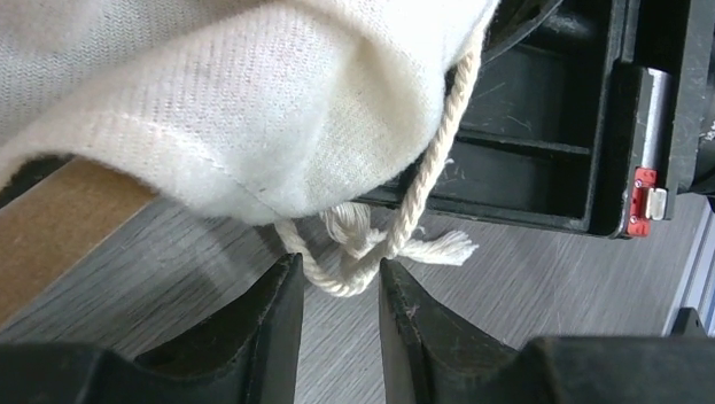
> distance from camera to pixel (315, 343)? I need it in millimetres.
191 mm, roughly.
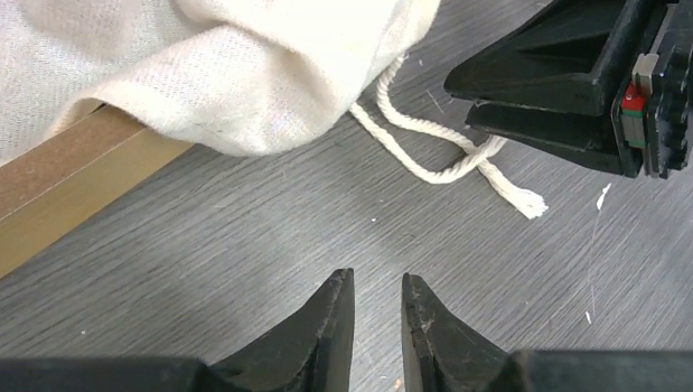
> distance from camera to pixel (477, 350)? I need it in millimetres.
81 mm, roughly.
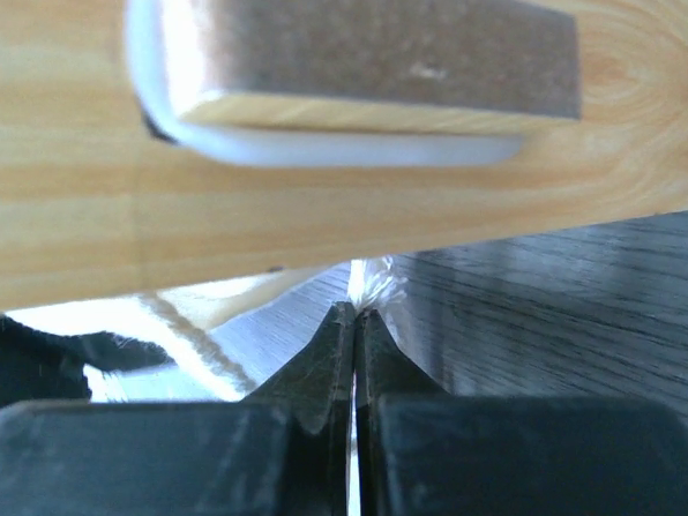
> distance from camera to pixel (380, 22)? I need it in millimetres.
31 mm, roughly.
